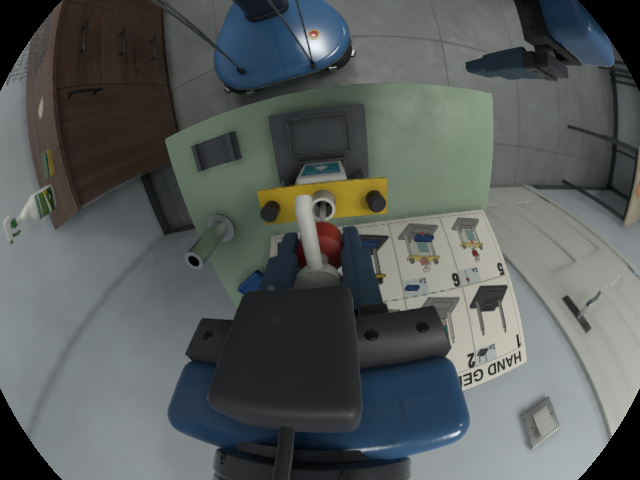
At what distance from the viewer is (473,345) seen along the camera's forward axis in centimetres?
23.2

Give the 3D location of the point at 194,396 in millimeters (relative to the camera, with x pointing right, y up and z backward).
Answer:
(-40, -50, -46)

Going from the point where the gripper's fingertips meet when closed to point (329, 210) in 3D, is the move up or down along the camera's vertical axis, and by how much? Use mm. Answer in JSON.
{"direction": "up", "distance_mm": 34}

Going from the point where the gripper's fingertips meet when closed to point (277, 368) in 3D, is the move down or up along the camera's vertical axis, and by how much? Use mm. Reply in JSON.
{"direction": "down", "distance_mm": 22}

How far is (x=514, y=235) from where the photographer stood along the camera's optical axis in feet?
2.085

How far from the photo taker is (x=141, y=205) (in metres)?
1.037

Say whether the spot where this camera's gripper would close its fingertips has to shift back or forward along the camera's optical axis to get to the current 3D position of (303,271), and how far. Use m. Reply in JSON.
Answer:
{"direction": "back", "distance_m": 0.049}

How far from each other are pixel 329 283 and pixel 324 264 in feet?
0.034

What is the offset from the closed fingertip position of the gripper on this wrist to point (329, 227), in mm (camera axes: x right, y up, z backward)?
(5, 12, 15)

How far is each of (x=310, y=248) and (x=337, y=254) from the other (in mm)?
39

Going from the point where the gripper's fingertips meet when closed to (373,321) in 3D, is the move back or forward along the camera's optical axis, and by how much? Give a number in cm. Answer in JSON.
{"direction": "back", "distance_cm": 9.0}

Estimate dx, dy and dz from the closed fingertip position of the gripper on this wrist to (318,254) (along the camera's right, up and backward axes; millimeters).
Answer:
(-2, -3, 54)

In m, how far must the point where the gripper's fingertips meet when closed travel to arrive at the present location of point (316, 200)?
0.056

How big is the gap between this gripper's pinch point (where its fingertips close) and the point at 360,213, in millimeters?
84

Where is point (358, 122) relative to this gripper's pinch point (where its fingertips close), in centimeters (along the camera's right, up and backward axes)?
(5.4, 17.3, -11.2)

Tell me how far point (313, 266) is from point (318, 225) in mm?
44

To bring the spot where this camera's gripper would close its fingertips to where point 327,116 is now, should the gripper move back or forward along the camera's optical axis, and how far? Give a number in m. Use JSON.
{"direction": "forward", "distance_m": 0.105}

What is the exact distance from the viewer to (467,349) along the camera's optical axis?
232 millimetres

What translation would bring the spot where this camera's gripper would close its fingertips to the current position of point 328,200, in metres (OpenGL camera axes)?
(0.006, 0.041, -0.038)

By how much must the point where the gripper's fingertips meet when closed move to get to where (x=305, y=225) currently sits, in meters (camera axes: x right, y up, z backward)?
(-0.008, 0.010, 0.064)
